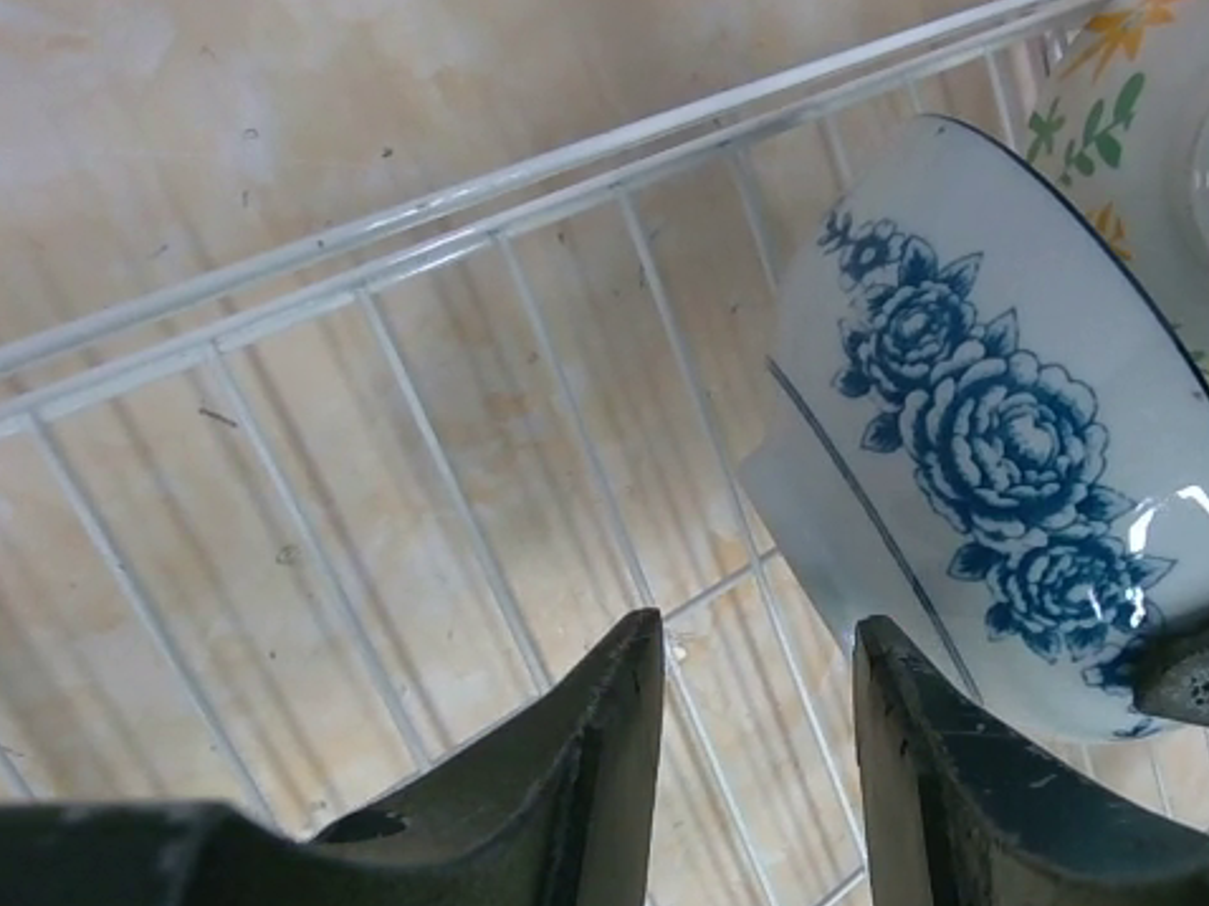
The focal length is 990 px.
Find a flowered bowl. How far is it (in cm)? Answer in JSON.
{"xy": [1002, 469], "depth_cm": 12.9}
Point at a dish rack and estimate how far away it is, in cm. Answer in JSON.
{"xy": [175, 368], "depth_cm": 19.0}
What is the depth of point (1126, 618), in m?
0.129
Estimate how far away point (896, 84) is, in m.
0.277
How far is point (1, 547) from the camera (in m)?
0.178
